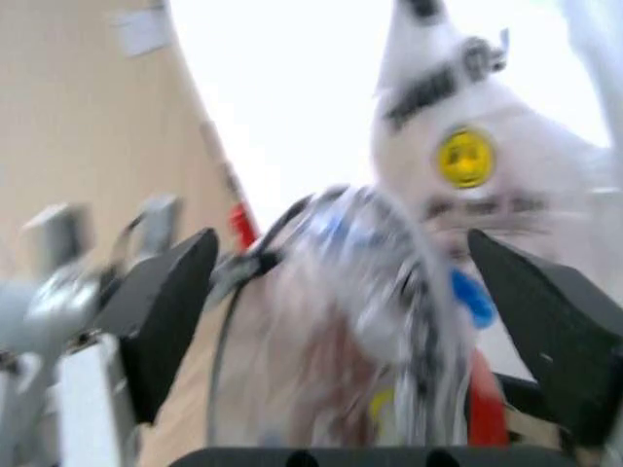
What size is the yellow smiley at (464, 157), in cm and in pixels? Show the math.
True size ~ 7.5 cm
Endpoints: (446, 139), (486, 179)
Size in the image = sqrt((486 - 446)**2 + (179 - 139)**2) = 57 px
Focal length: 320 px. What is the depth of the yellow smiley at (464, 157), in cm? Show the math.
Distance = focal length * true size / size in the image = 320 * 7.5 / 57 = 42.1 cm
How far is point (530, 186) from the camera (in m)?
0.346
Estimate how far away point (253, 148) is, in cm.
96.3
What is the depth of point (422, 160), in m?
0.500
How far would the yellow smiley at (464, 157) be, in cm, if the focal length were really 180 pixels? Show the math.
Distance = focal length * true size / size in the image = 180 * 7.5 / 57 = 23.7 cm
